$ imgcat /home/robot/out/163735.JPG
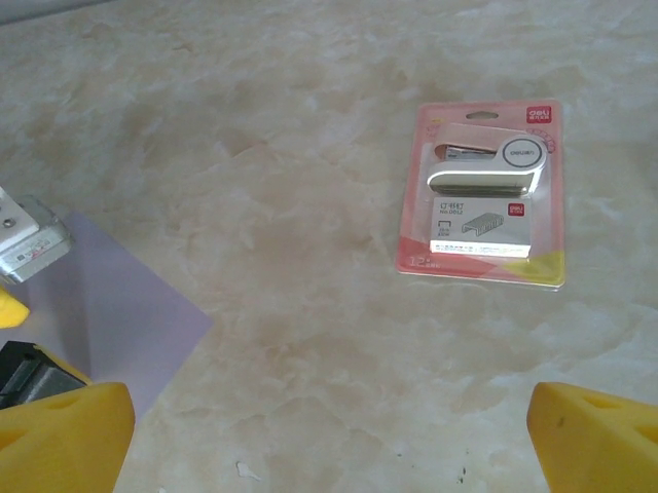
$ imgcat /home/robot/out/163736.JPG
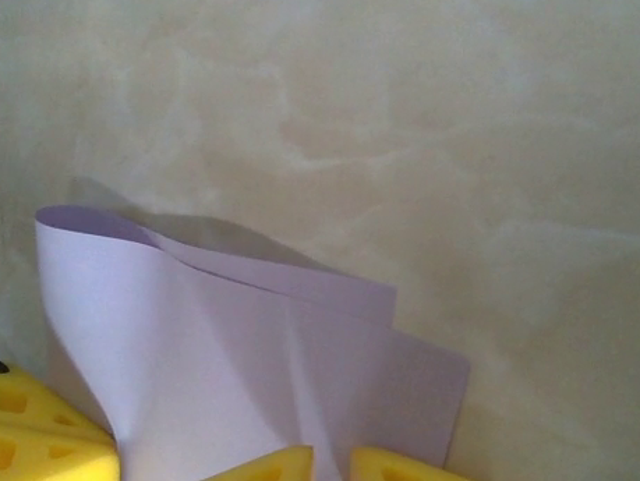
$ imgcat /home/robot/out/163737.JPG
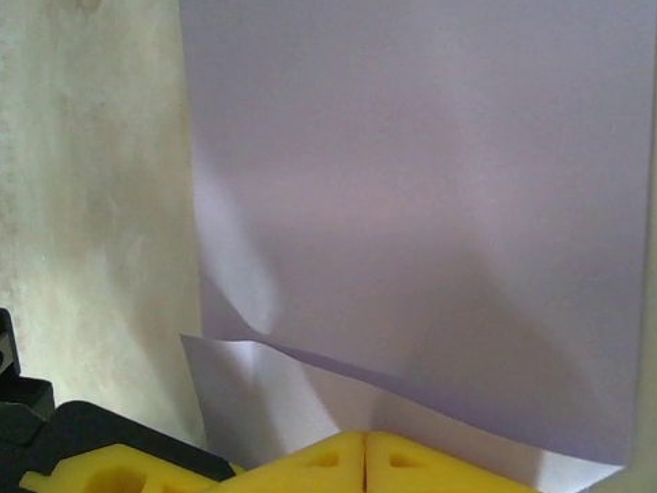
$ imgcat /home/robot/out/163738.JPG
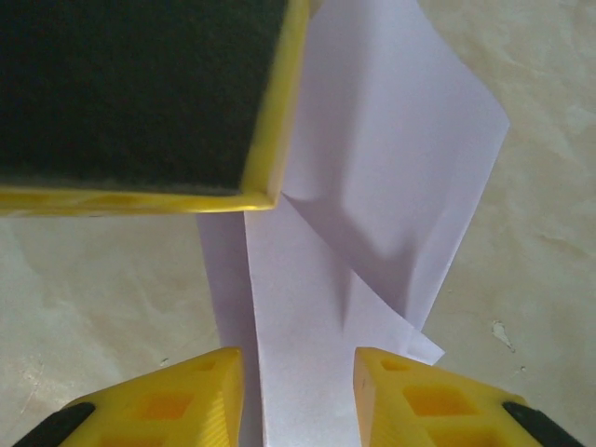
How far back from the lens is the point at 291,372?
12.7cm

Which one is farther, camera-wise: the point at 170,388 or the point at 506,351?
the point at 506,351

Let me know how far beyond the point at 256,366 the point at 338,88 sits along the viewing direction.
2.8cm

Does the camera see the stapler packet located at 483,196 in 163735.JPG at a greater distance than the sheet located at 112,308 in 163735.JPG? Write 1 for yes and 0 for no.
0

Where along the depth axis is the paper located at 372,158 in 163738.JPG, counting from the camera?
14.9cm

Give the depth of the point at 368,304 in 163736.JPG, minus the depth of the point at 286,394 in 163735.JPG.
-15.2cm

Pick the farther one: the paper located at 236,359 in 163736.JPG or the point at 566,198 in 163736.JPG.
the paper located at 236,359 in 163736.JPG

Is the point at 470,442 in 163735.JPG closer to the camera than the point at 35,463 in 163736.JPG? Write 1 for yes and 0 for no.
0

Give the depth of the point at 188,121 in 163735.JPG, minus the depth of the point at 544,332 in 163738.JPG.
22.9cm

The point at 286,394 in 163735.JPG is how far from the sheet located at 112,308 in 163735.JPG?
15.7cm

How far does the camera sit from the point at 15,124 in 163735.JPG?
45.0cm

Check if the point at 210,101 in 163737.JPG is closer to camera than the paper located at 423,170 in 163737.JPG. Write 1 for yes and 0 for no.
0

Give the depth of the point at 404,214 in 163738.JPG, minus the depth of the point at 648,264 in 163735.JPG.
-7.3cm

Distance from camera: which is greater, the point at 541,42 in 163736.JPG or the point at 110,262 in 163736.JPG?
the point at 110,262 in 163736.JPG

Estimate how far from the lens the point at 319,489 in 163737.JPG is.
7.0cm

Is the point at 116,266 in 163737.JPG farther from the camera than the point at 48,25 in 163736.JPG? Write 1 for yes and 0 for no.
1

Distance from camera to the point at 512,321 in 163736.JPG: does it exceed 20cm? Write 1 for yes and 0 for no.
0

